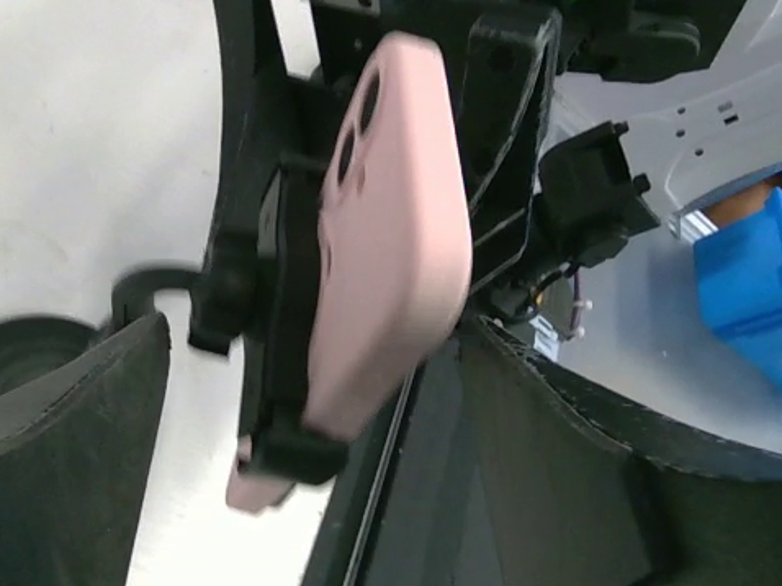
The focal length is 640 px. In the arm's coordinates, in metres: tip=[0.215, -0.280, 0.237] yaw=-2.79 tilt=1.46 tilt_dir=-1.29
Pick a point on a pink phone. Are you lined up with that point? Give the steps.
Pink phone: pixel (391, 231)
Spot straight below the gripper: (313, 329)
Error right in the picture ~ -0.008 m, ignoring height (the point only appears right of the landing spot because of the viewpoint)
Error up in the picture ~ 0.003 m
Picture right, in the arm's axes = (cos(yaw), sin(yaw)) = (cos(-2.79), sin(-2.79)) = (-0.939, -0.344)
Picture up, in the arm's axes = (-sin(yaw), cos(yaw)) = (0.344, -0.939)
Move = error right * picture right + error up * picture up = -0.008 * (-0.939, -0.344) + 0.003 * (0.344, -0.939) = (0.009, 0.000) m
Goal = tip + move = (0.215, -0.280) + (0.009, 0.000) = (0.224, -0.280) m
Length of the move = sqrt(0.009**2 + 0.000**2) = 0.009 m
Lined up (within 0.02 m)? 0.009 < 0.02, so yes
